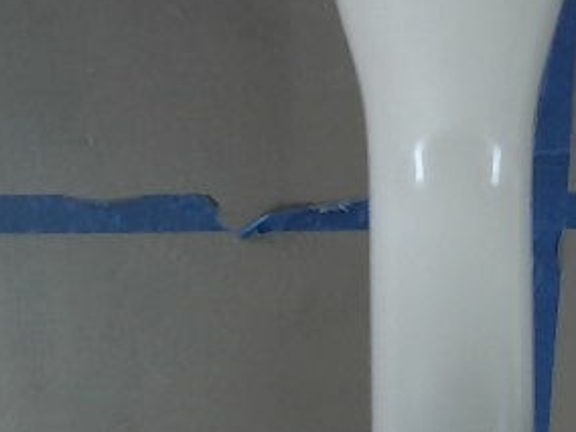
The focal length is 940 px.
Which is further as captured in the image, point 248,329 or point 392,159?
point 248,329

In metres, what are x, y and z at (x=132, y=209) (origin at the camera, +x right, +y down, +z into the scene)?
(-0.038, -0.001, 0.240)

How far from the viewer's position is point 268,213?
23.8 cm

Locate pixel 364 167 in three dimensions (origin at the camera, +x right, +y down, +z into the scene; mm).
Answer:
(19, -12, 235)

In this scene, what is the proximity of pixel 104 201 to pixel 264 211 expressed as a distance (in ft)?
0.130

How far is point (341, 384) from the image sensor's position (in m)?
0.252

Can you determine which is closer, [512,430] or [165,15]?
[512,430]

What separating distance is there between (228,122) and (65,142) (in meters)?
0.040

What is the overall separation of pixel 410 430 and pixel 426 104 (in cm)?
4.6

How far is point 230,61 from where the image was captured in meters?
0.228

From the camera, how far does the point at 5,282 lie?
0.247 metres

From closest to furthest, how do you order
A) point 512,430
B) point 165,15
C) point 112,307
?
point 512,430, point 165,15, point 112,307

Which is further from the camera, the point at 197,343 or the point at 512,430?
the point at 197,343

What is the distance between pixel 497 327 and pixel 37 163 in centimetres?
14.2

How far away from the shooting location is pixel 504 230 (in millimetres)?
131

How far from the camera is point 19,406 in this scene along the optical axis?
0.257 meters

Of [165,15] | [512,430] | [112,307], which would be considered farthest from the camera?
[112,307]

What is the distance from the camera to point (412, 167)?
13.3cm

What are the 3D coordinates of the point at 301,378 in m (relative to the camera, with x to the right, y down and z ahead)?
(0.004, 0.044, 0.252)

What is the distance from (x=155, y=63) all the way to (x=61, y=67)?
0.86 inches

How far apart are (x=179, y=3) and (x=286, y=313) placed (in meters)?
0.082

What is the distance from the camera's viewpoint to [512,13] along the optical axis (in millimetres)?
131

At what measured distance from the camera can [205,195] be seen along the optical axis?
0.238 meters
